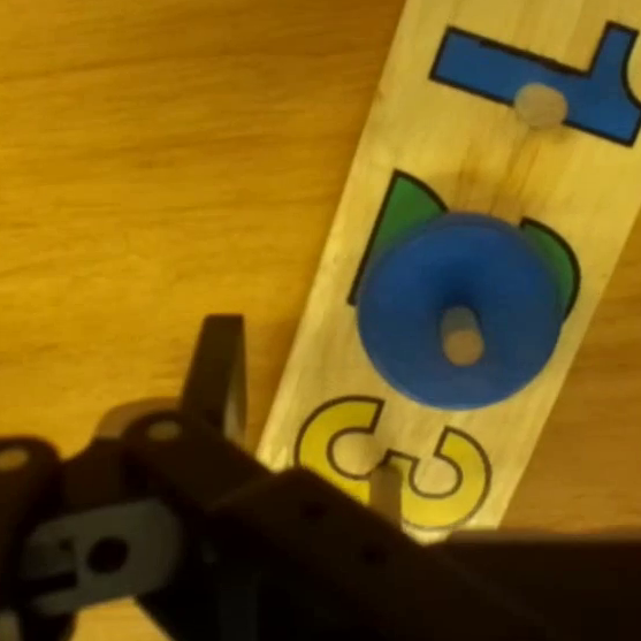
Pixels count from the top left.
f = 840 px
1. In normalised coordinates running from -1 at the left edge to +1 at the right edge, is the blue disc's horizontal coordinate negative or positive?
Positive
2. Going by the picture, should the blue disc be shifted right or left to make it more off-centre?
Right
